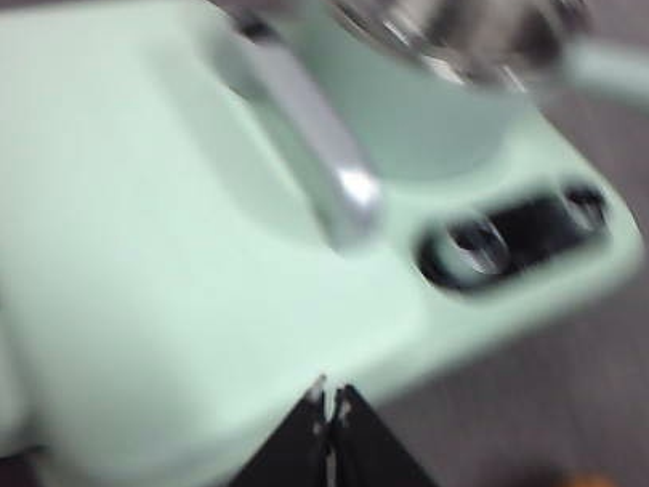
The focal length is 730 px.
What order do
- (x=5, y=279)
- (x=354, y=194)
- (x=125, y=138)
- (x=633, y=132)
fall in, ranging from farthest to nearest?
(x=633, y=132)
(x=125, y=138)
(x=354, y=194)
(x=5, y=279)

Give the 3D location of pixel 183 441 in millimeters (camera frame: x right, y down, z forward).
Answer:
(-51, 72, 265)

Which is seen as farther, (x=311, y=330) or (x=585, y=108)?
(x=585, y=108)

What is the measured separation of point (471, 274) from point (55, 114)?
0.215m

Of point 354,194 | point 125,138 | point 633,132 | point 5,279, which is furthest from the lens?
point 633,132

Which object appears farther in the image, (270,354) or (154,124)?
(154,124)

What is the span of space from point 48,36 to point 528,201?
27.7 cm

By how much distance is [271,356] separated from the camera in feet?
0.954

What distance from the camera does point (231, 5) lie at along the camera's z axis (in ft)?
1.840

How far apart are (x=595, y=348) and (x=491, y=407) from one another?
89 mm

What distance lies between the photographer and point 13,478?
325mm

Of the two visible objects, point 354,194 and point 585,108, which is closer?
point 354,194

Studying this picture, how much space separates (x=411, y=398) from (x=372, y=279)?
99 millimetres

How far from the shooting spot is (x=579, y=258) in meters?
0.409

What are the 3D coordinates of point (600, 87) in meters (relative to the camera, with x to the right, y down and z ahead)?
(0.164, -0.093, 0.433)

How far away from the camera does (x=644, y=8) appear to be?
0.719m

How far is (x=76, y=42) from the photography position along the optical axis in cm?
37.4

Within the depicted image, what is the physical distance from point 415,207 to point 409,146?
36mm

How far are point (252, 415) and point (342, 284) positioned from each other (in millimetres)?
73

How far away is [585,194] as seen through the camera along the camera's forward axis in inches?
16.39

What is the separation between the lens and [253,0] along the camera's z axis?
1.877ft

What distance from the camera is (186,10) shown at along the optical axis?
1.362 ft

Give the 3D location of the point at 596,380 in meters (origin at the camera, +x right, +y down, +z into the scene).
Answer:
(0.161, 0.081, 0.430)
